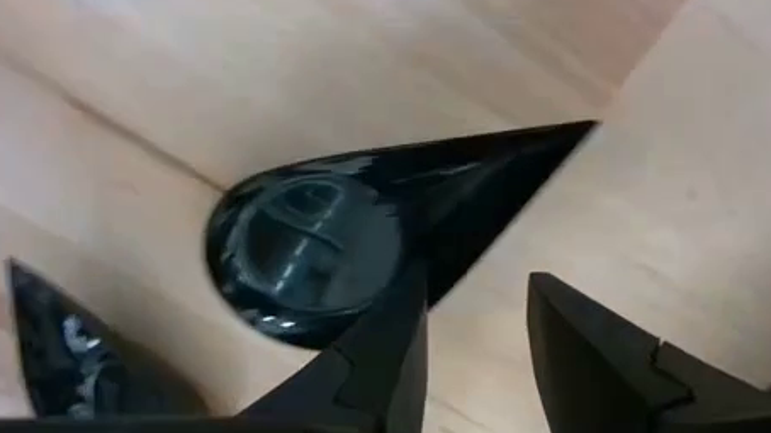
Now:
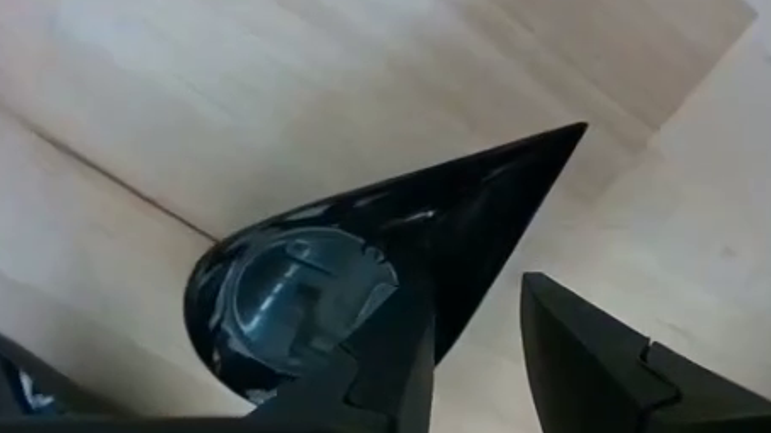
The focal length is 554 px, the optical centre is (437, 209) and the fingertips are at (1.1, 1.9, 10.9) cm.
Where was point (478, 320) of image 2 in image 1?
[475, 275]
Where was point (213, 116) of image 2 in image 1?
[223, 82]
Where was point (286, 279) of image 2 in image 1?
[296, 223]
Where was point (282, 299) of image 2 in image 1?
[292, 240]
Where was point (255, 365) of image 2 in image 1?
[265, 300]
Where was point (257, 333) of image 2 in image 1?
[266, 269]
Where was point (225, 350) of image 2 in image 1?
[235, 283]
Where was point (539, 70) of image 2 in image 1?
[512, 33]
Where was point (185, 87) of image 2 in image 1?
[200, 57]
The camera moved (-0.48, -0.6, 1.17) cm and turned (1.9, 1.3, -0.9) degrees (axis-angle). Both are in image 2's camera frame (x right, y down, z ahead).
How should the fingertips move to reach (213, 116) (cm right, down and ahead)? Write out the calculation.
Same point in image 1: (223, 82)
Lens distortion: small
With the camera's turn undone = (223, 82) rotated by (-1.9, -1.3, 0.9) degrees = (212, 97)
Disparity in y = 97 - 116 = -19 px
Pixels from centre = 97 - 209 = -112 px
Depth = (focal length * move down - pixels from centre * move ahead) / disparity = (554 * (-0.6) - (-112) * 1.17) / (-19) = (-332.4 - (-131.04)) / (-19) = -201.36 / (-19) = 10.6 cm
Right of the camera = (x - centre x) * depth / focal length = (213 - 437) * 10.6 / 554 = -4.3 cm
Down from the camera = (y - centre y) * depth / focal length = (116 - 209) * 10.6 / 554 = -1.8 cm
From the fingertips = (right, down, depth) - fingertips = (-4.3, -1.8, 10.6) - (1.1, 1.9, 10.9) = (-5.4, -3.7, -0.3) cm
Would closing now pinch that exact spot? no
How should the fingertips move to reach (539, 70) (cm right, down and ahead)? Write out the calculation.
Same point in image 1: (512, 33)
Lens distortion: small
With the camera's turn undone = (512, 33) rotated by (-1.9, -1.3, 0.9) degrees = (501, 55)
Disparity in x = 501 - 539 = -38 px
Pixels from centre = 501 - 437 = 64 px
Depth = (focal length * move right - pixels from centre * move ahead) / disparity = (554 * (-0.48) - 64 * 1.17) / (-38) = (-265.92 - 74.88) / (-38) = -340.8 / (-38) = 9.0 cm
Right of the camera = (x - centre x) * depth / focal length = (539 - 437) * 9.0 / 554 = 1.7 cm
Down from the camera = (y - centre y) * depth / focal length = (70 - 209) * 9.0 / 554 = -2.3 cm
From the fingertips = (right, down, depth) - fingertips = (1.7, -2.3, 9.0) - (1.1, 1.9, 10.9) = (0.6, -4.2, -1.9) cm
Would closing now pinch that exact spot? no
